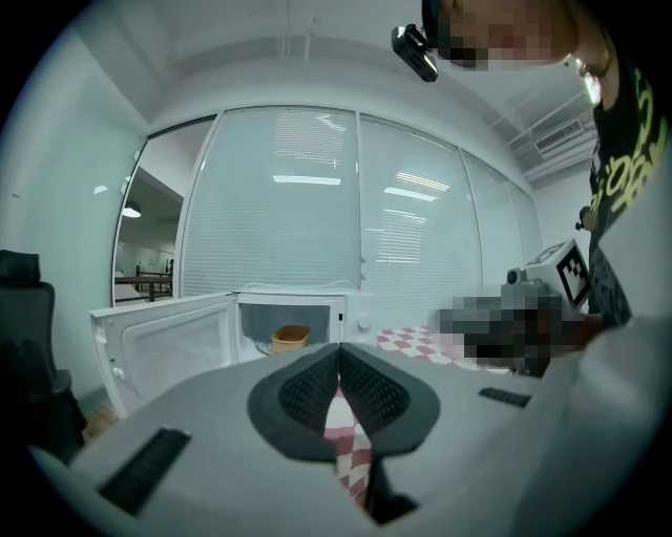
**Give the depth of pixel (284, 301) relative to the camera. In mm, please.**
That's 442 millimetres.

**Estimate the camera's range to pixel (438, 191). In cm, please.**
It's about 106.0 centimetres away.

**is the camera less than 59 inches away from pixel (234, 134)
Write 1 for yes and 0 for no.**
1

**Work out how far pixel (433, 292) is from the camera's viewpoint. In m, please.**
That's 0.982 metres.

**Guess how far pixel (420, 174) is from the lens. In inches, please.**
About 41.0 inches.

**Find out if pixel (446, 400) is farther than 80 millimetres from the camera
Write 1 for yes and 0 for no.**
0

